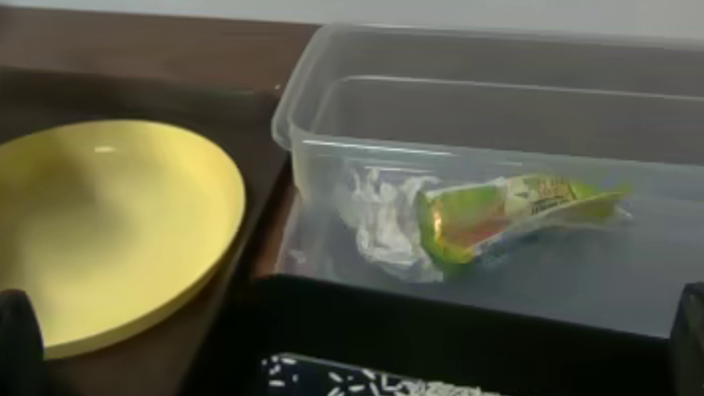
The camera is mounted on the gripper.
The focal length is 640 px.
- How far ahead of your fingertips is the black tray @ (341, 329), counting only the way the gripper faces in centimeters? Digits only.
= 14.2
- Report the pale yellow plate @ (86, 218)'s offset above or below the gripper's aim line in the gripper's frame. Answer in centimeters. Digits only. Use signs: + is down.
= 13.8
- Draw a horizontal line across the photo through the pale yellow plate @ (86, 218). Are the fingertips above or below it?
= below
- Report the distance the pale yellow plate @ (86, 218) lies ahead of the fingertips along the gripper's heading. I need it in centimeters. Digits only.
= 23.5
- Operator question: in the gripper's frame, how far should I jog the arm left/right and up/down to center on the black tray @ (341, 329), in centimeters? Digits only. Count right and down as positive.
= [-0.1, 13.1]
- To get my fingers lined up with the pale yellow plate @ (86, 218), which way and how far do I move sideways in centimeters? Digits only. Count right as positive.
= -14.9
